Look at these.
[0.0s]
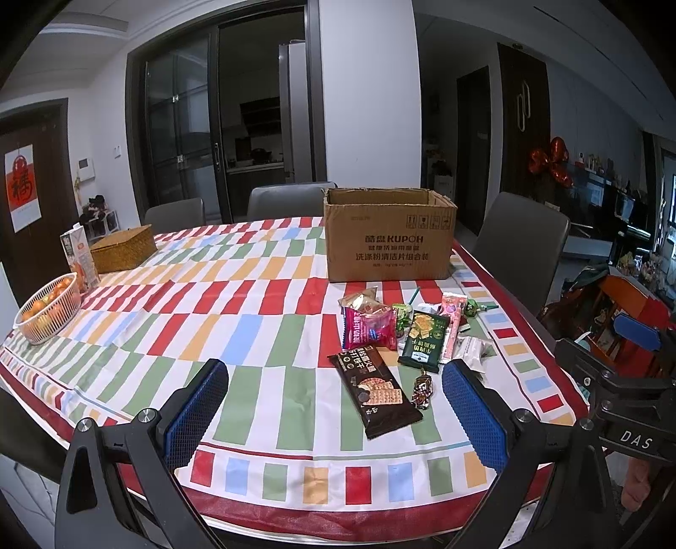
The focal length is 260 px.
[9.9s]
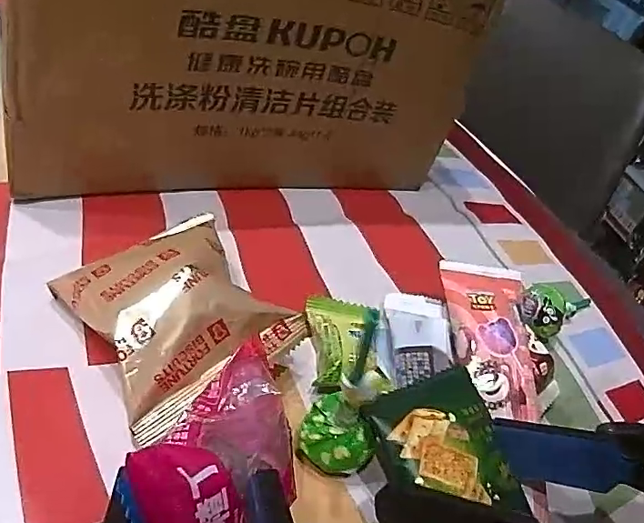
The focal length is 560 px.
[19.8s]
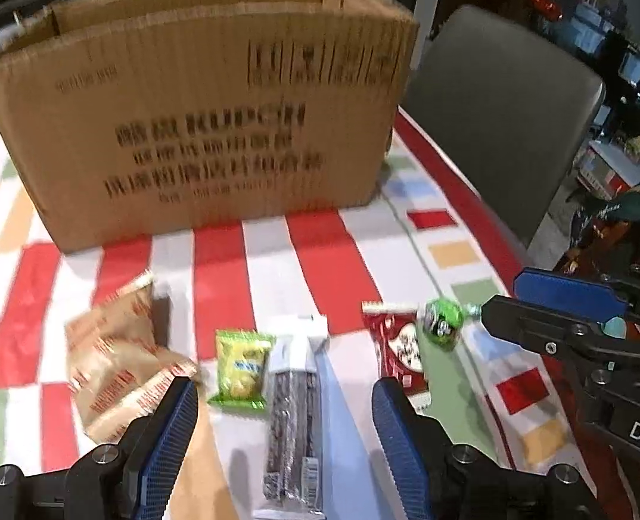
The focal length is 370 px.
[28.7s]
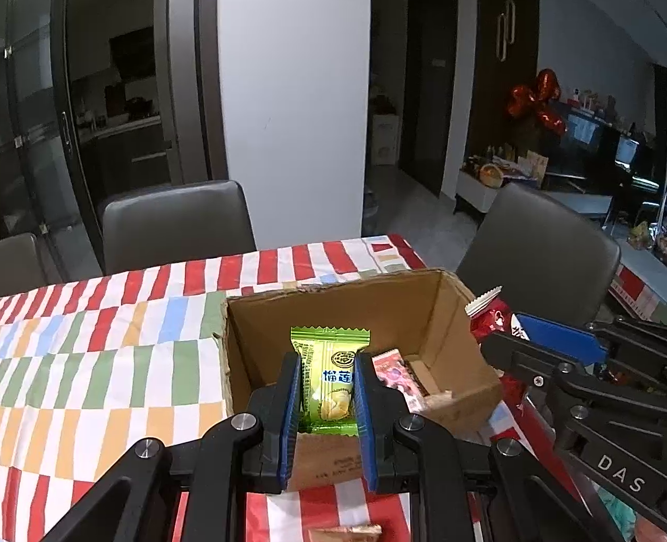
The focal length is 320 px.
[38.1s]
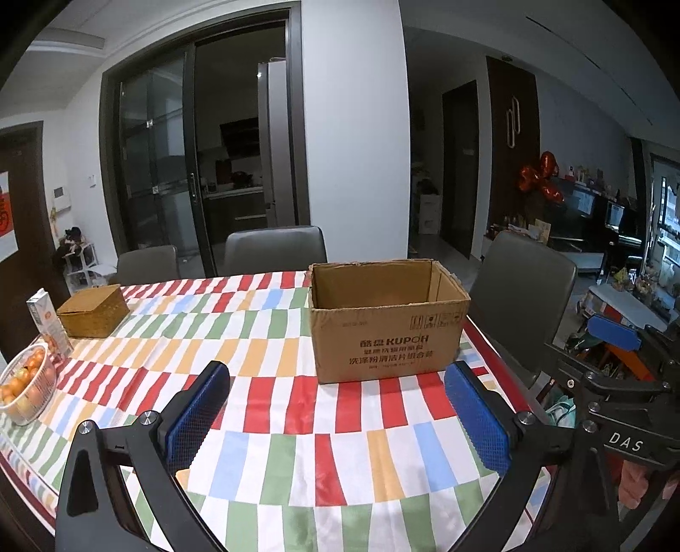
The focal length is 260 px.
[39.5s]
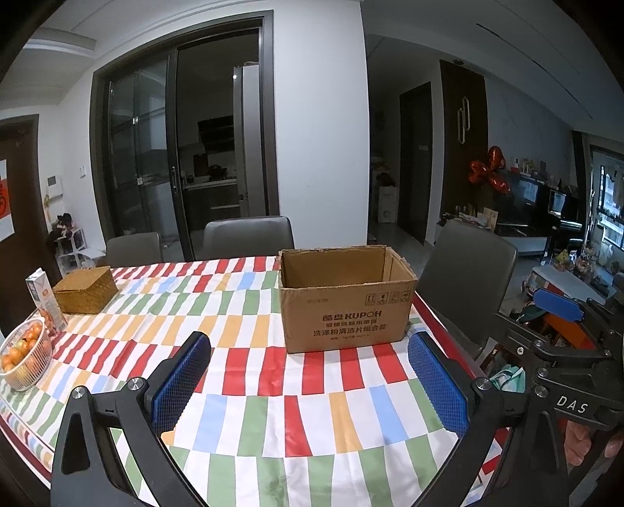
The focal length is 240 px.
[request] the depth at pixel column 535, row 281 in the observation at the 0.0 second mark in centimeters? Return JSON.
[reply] {"value_cm": 65.3}
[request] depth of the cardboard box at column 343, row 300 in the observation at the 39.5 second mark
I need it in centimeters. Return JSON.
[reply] {"value_cm": 37.9}
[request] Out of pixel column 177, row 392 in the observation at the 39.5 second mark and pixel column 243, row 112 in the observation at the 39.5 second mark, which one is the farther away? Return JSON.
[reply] {"value": "pixel column 243, row 112 in the observation at the 39.5 second mark"}
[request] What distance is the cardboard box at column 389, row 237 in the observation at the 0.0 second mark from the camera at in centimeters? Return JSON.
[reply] {"value_cm": 43.2}
